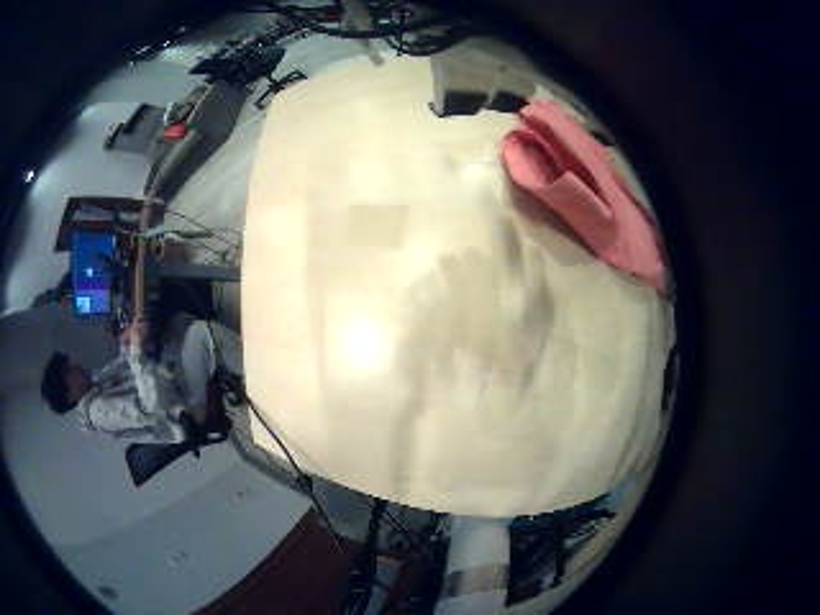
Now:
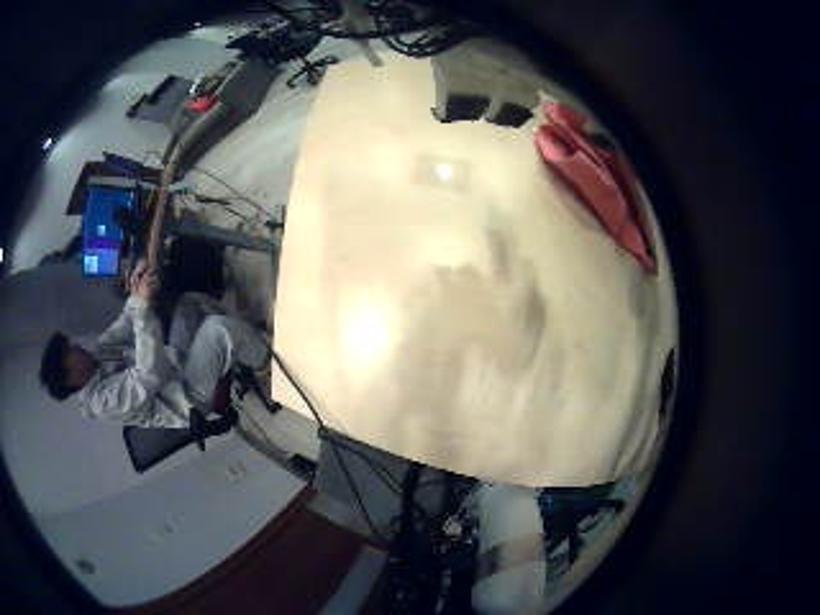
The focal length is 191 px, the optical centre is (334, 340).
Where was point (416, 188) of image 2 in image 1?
[348, 249]
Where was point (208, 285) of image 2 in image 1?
[199, 316]
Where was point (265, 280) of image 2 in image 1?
hidden
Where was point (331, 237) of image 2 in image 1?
[278, 304]
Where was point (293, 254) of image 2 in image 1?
[251, 319]
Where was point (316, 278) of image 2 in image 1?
[271, 342]
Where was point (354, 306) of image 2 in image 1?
[304, 369]
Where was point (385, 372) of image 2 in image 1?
[337, 427]
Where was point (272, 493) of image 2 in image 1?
[280, 514]
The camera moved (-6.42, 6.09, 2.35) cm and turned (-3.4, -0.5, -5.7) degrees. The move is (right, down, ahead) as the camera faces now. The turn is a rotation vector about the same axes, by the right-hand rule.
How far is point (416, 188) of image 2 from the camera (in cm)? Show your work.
Match in image 1: (348, 249)
Lens distortion: too large to triangulate
Depth by eye ≈ 16.8 cm
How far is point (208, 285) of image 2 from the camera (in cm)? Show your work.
Match in image 1: (199, 316)
Lens distortion: too large to triangulate
Depth by eye ≈ 151.9 cm
